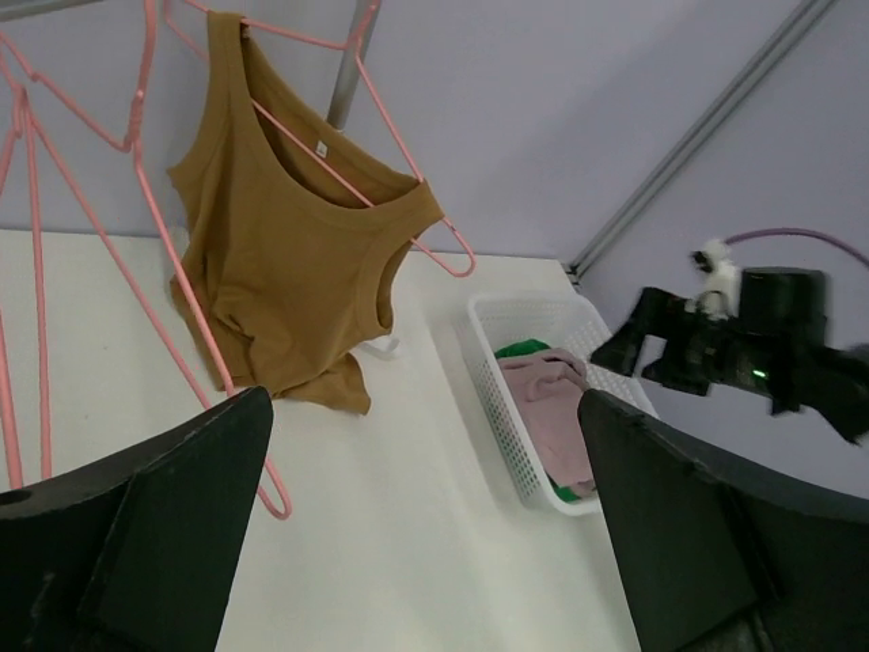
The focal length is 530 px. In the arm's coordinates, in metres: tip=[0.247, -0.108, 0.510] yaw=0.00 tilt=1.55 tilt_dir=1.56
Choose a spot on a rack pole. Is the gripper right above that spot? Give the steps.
Rack pole: at (348, 74)
Spot straight below the gripper: (225, 647)
Error right in the picture ≈ -0.035 m (as if seen from straight overhead; perspective puts the point's pixel right of the landing spot)
Error up in the picture ≈ 0.412 m
Picture right, in the arm's axes = (cos(yaw), sin(yaw)) = (cos(0.00), sin(0.00)) = (1.000, 0.000)
Picture up, in the arm's axes = (-sin(yaw), cos(yaw)) = (0.000, 1.000)
Move = error right × picture right + error up × picture up = -0.035 × (1.000, 0.000) + 0.412 × (0.000, 1.000) = (-0.035, 0.412) m
Target = tip + move = (0.247, -0.108) + (-0.035, 0.412) = (0.212, 0.304) m
Distance to move = √((-0.035)² + 0.412²) = 0.413 m
Lined up (within 0.02 m)? 0.413 ≥ 0.02, so no
